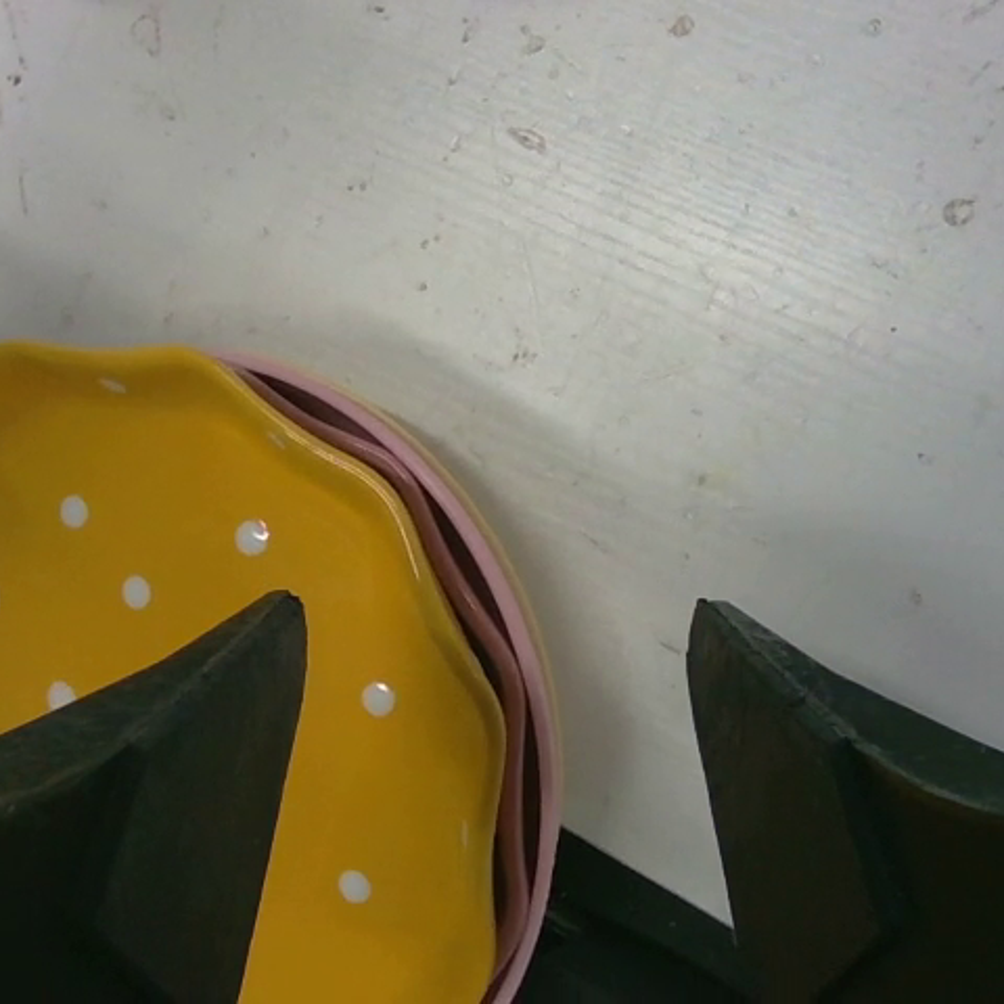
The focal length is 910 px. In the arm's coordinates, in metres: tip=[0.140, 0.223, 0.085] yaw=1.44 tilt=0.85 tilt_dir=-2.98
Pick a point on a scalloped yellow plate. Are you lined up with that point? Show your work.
Scalloped yellow plate: pixel (90, 496)
Going straight down, the gripper lands at: (604, 552)
Gap right in the picture ≈ -0.110 m
Gap up in the picture ≈ 0.015 m
Picture right, in the arm's axes = (cos(yaw), sin(yaw)) = (cos(1.44), sin(1.44)) = (0.130, 0.991)
Picture up, in the arm's axes = (-sin(yaw), cos(yaw)) = (-0.991, 0.130)
Move = gap right * picture right + gap up * picture up = -0.110 * (0.130, 0.991) + 0.015 * (-0.991, 0.130) = (-0.029, -0.107) m
Target = tip + move = (0.140, 0.223) + (-0.029, -0.107) = (0.111, 0.116) m
Length of the move = sqrt((-0.029)^2 + (-0.107)^2) = 0.111 m
Lined up (within 0.02 m)? 0.111 >= 0.02, so no
